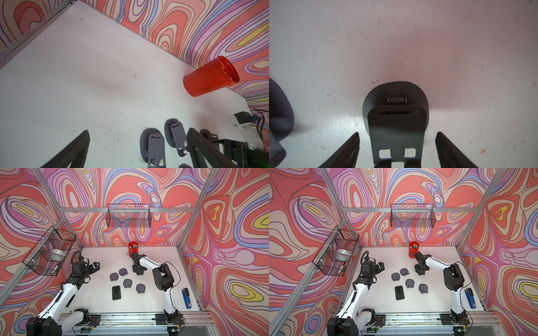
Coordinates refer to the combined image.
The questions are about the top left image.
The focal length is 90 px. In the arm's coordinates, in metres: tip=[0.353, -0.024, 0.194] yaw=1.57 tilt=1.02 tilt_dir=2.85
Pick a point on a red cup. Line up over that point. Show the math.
Red cup: pixel (209, 78)
Where the gripper would land: (105, 135)
Gap right in the image ≈ 0.336 m
Gap up in the image ≈ 0.177 m
Image right, in the arm's axes = (cos(yaw), sin(yaw)) = (cos(1.57), sin(1.57)) = (0.001, 1.000)
Image up, in the arm's axes = (-sin(yaw), cos(yaw)) = (-1.000, 0.001)
Move = gap right × image right + gap up × image up = 0.336 × (0.001, 1.000) + 0.177 × (-1.000, 0.001) = (-0.177, 0.336) m
Goal = tip + move = (0.353, -0.024) + (-0.177, 0.336) = (0.176, 0.312) m
Length of the move = √((-0.177)² + 0.336²) = 0.380 m
Lined up to begin with (within 0.02 m)? 0.380 ≥ 0.02, so no
